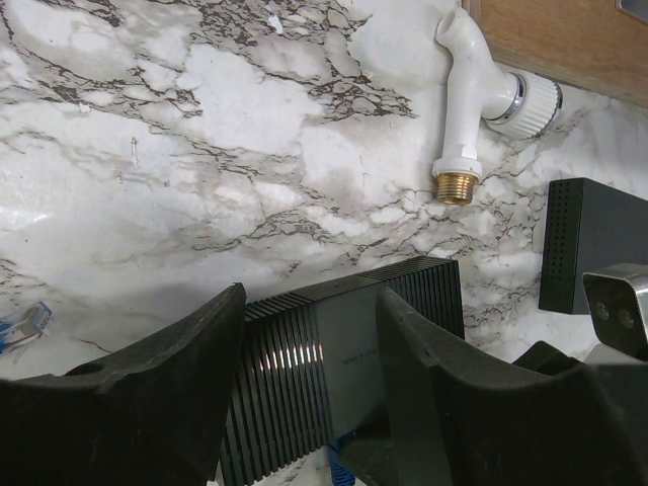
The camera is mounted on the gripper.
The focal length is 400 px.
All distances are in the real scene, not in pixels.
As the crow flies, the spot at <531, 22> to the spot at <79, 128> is 276 millimetres.
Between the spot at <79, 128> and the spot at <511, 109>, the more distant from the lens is the spot at <511, 109>.
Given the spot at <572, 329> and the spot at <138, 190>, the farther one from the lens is the spot at <572, 329>.
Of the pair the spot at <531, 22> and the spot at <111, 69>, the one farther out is the spot at <531, 22>.
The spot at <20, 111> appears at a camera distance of 134 millimetres.
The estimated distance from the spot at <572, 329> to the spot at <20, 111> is 384 millimetres.
